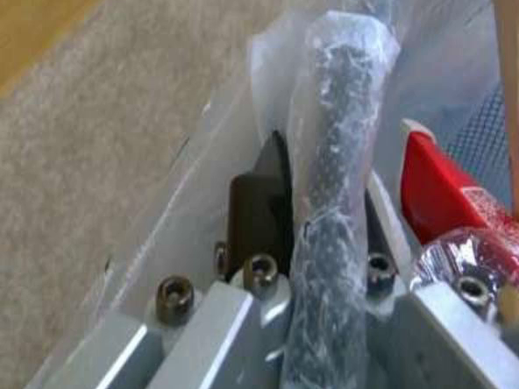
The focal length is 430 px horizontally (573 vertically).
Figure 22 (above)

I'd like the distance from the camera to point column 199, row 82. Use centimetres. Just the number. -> 52.1
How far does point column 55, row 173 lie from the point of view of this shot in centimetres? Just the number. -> 43.7
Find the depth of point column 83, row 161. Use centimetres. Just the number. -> 44.9
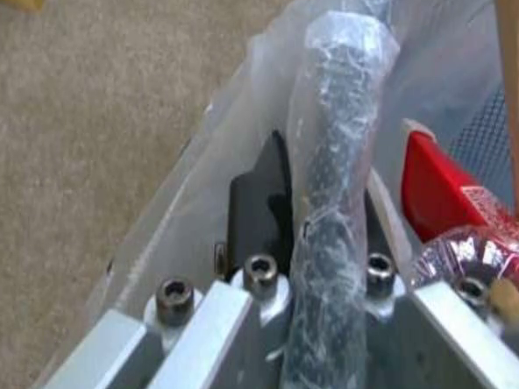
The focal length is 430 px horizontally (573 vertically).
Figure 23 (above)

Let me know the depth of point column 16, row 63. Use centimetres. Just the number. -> 53.5
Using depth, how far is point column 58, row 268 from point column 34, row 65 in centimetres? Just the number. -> 22.3
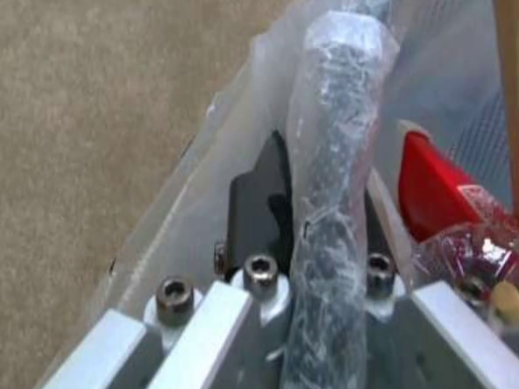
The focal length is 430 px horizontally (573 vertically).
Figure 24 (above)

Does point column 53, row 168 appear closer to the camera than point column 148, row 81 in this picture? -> Yes.
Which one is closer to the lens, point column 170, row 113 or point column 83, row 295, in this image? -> point column 83, row 295
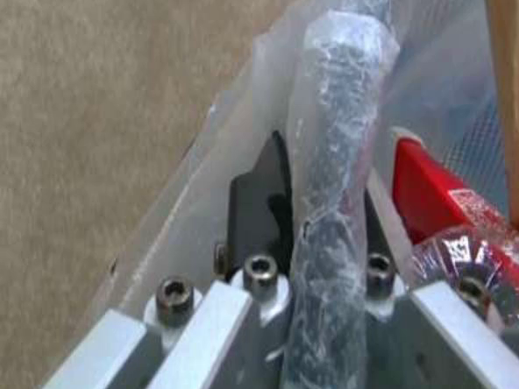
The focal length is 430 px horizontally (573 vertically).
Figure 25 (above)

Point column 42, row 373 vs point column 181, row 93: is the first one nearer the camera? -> Yes.
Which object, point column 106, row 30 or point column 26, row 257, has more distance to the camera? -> point column 106, row 30
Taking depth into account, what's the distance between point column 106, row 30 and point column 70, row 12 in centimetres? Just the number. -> 5.7
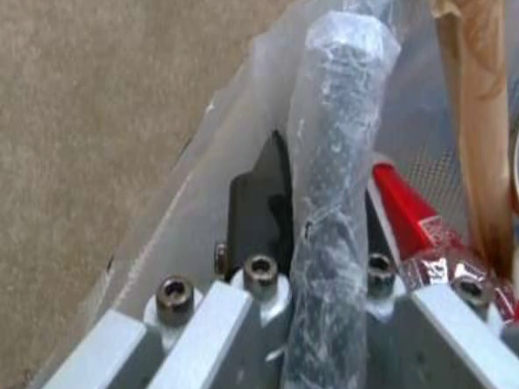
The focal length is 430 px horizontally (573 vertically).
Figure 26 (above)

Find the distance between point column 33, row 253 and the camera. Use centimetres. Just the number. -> 43.3
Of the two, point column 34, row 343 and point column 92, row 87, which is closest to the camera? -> point column 34, row 343
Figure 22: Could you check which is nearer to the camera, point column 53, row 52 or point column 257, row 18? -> point column 53, row 52
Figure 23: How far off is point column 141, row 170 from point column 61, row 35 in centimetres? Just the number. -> 20.2
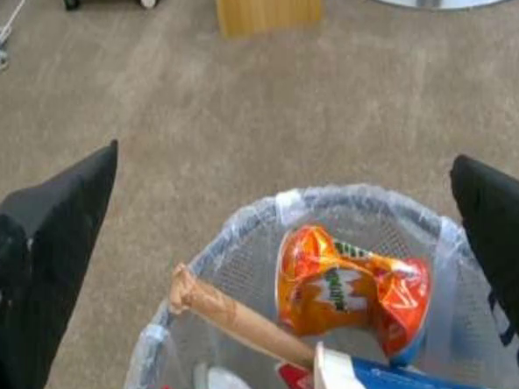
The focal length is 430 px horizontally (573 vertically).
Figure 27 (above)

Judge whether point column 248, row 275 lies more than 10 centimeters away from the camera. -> Yes.
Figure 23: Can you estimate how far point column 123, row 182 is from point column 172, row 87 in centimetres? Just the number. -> 12.1
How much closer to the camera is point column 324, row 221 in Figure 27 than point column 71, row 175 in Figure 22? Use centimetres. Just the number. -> 13.5
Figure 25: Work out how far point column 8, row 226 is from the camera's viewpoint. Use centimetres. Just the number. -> 44.8
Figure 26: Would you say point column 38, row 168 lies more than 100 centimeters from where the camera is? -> No.
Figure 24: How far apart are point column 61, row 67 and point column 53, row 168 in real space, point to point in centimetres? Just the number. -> 14.0
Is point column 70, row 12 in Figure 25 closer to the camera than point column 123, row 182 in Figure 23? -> No.
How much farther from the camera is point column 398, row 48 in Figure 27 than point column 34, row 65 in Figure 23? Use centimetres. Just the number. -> 32.7
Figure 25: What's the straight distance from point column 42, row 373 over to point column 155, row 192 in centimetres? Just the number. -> 18.1
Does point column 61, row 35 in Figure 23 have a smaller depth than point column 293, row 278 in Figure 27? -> No.
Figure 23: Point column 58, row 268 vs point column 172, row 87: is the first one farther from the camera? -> No.
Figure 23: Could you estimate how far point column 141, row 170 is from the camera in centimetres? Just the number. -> 49.3
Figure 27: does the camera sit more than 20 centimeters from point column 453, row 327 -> Yes.
